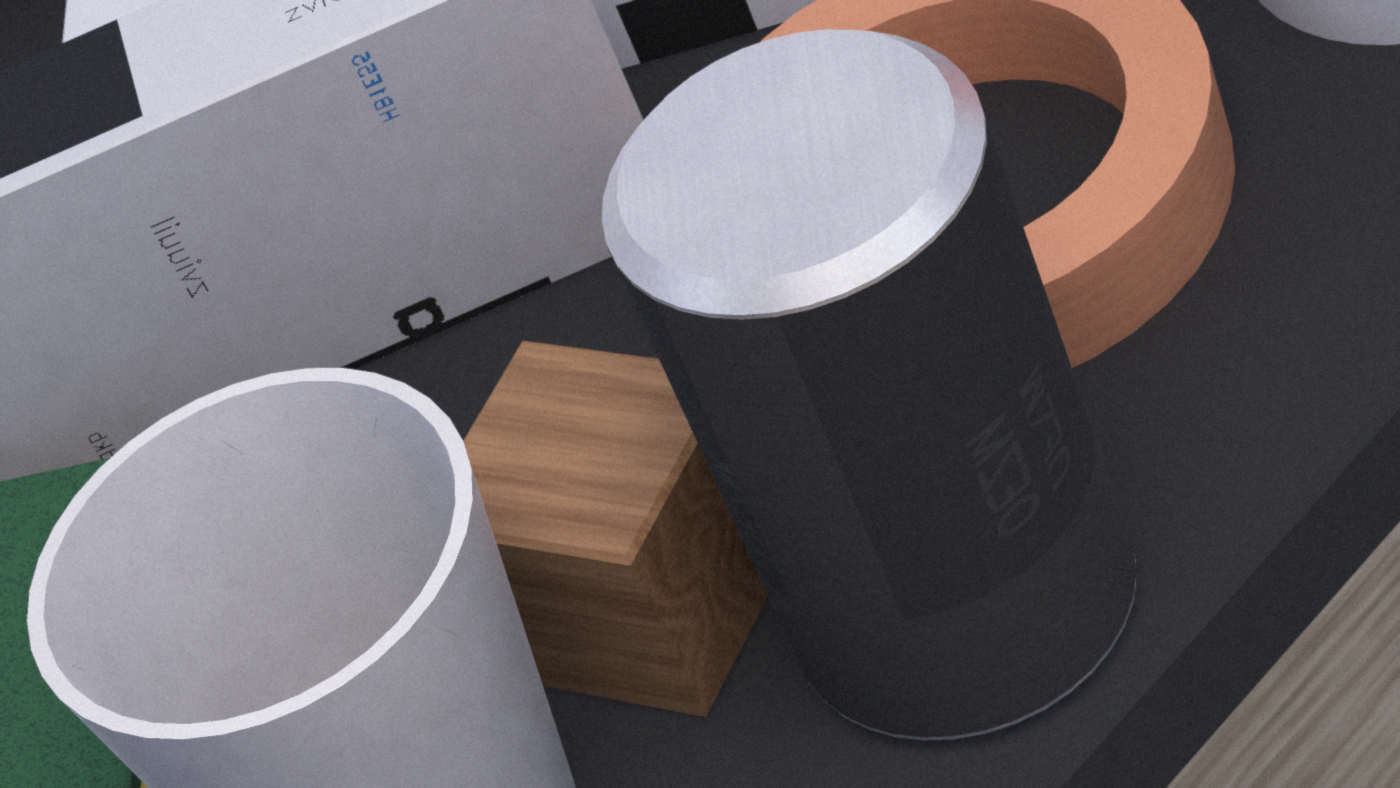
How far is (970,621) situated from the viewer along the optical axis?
0.625 m

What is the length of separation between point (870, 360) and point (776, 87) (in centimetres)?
5.3

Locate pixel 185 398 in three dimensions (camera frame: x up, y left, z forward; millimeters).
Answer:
(-1, 110, 762)

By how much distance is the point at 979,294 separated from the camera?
58.4cm

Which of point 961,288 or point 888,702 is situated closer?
point 961,288

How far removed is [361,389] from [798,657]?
3.87 inches

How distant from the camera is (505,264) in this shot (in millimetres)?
762

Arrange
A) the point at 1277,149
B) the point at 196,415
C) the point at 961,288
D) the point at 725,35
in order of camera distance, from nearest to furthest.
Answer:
1. the point at 961,288
2. the point at 196,415
3. the point at 1277,149
4. the point at 725,35

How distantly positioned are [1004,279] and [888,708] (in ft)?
0.311

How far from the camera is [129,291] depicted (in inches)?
29.13

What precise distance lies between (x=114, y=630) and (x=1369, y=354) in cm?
24.3

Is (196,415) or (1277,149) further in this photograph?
(1277,149)

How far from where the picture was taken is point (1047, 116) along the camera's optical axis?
29.84 inches

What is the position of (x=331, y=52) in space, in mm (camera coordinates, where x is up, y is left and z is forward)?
(68, 74, 715)

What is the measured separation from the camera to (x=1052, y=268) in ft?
2.271

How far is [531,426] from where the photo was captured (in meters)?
0.672

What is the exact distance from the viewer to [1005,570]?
62.0 centimetres
